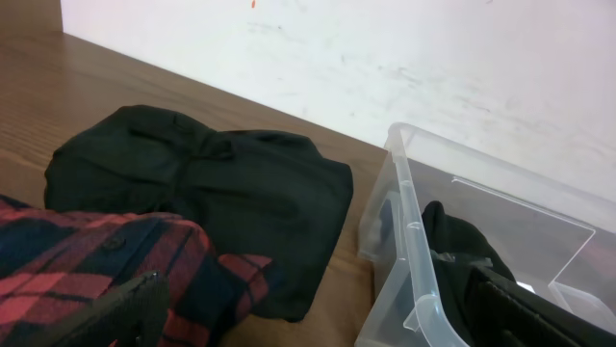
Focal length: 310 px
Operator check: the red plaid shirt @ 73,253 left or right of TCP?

left

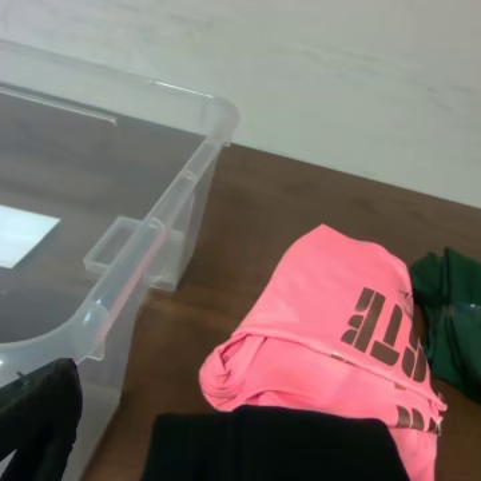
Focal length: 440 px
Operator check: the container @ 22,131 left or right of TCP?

left

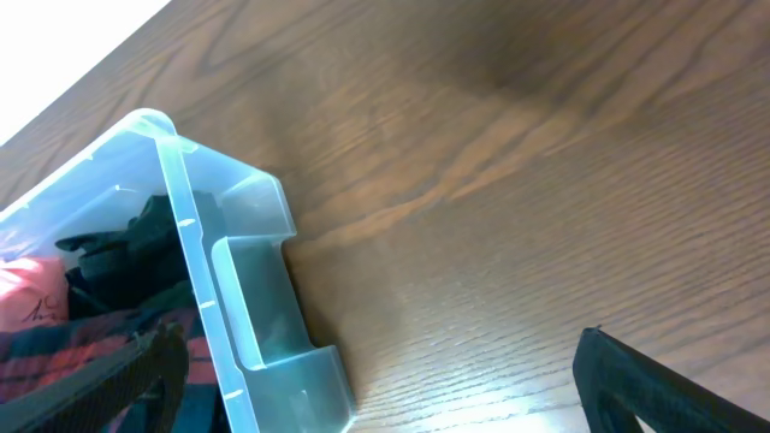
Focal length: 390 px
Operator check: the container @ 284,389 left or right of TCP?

left

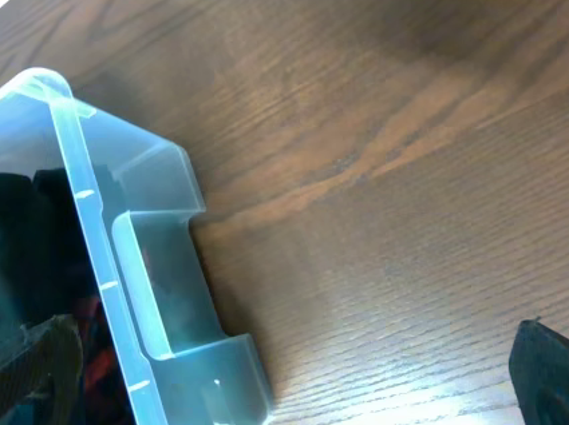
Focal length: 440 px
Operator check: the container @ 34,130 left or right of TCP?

left

